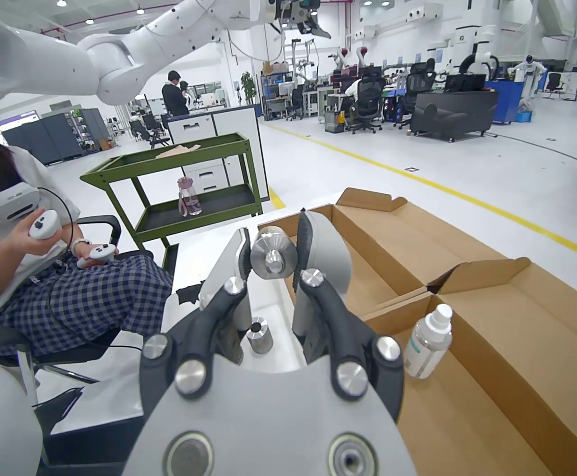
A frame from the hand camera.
Depth-wise, which is further back, the spot at pixel column 322, row 52 or the spot at pixel column 508, row 254?
[a] the spot at pixel column 322, row 52 [b] the spot at pixel column 508, row 254
Answer:
[a] the spot at pixel column 322, row 52
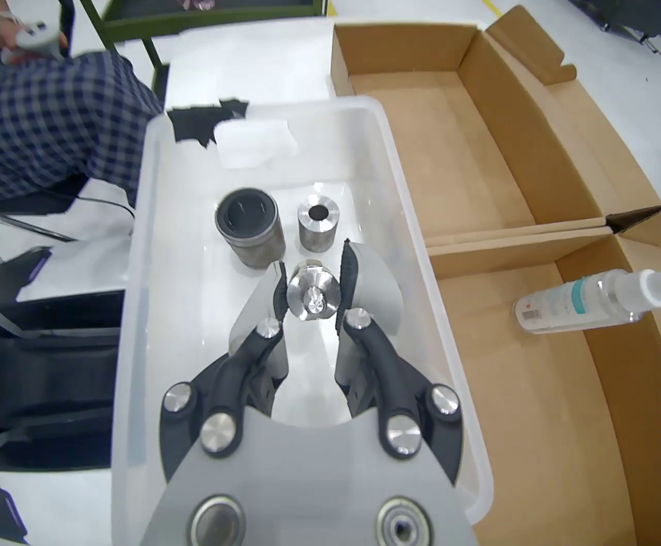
Depth-wise, which is further back, the spot at pixel column 513, row 225 or the spot at pixel column 524, row 437?
[a] the spot at pixel column 524, row 437 [b] the spot at pixel column 513, row 225
Answer:
[b] the spot at pixel column 513, row 225
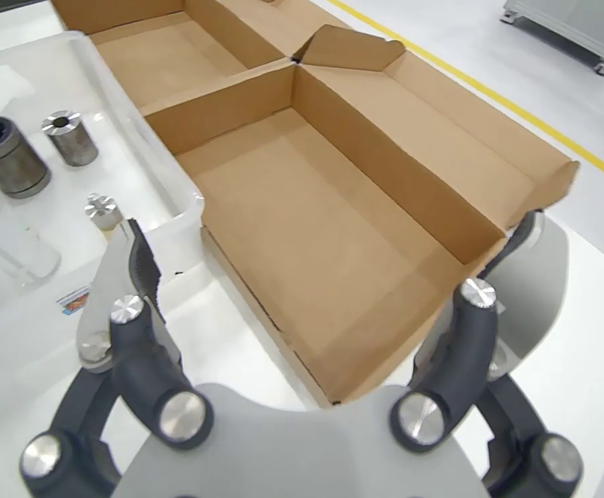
Depth-wise, which is further back, the spot at pixel column 140, row 205 or the spot at pixel column 196, row 445?
[a] the spot at pixel column 140, row 205 [b] the spot at pixel column 196, row 445
Answer:
[a] the spot at pixel column 140, row 205
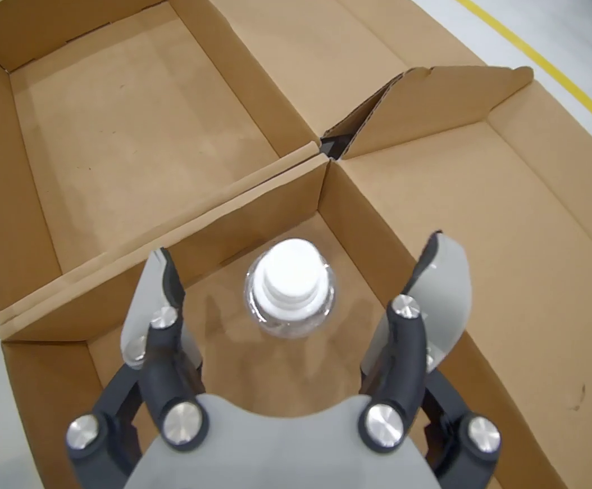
Depth-wise, which is further back, the spot at pixel column 288, row 67 or the spot at pixel column 536, row 179?
[a] the spot at pixel column 288, row 67 [b] the spot at pixel column 536, row 179
Answer:
[b] the spot at pixel column 536, row 179
